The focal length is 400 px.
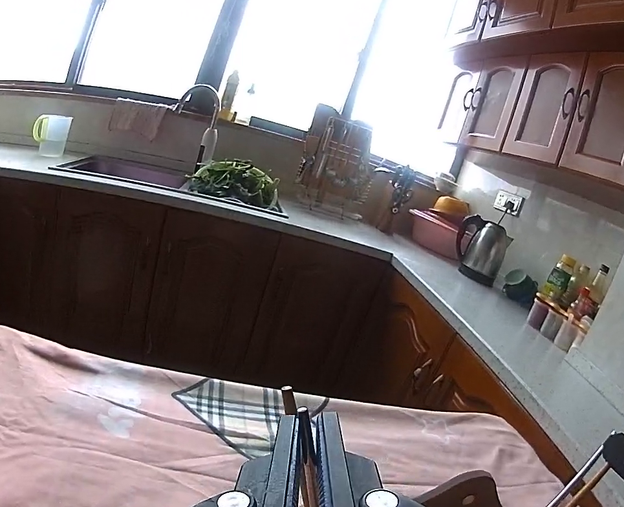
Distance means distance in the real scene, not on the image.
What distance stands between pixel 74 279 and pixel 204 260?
1.445ft

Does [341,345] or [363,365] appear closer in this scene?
[363,365]

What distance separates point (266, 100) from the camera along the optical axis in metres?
1.784

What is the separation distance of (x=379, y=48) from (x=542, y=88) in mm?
938

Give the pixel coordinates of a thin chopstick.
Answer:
[304,469]

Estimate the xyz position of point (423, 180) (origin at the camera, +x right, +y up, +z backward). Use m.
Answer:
(0.552, 0.376, -1.934)

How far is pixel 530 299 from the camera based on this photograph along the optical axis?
4.094 ft

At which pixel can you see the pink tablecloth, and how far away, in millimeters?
(32, 417), 288 millimeters

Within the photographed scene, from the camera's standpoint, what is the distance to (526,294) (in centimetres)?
125.1

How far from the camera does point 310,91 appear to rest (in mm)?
1815

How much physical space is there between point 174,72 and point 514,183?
1.606 metres

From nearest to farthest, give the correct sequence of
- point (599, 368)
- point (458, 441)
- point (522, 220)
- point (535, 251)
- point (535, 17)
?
point (458, 441), point (599, 368), point (535, 17), point (535, 251), point (522, 220)

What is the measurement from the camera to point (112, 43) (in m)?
1.572

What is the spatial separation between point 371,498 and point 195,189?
1335 millimetres

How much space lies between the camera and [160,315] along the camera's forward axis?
1222 mm

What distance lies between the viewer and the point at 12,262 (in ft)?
3.444

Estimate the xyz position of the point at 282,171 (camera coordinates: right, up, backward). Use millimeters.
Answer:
(-121, 350, -1677)

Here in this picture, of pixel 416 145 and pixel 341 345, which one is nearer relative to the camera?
pixel 341 345

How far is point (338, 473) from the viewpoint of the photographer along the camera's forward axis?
82mm
